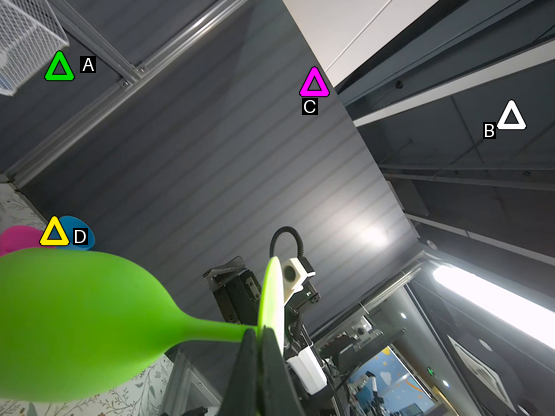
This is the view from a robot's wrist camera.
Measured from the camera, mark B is 2291 mm away.
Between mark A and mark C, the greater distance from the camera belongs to mark C.
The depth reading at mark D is 450 mm.
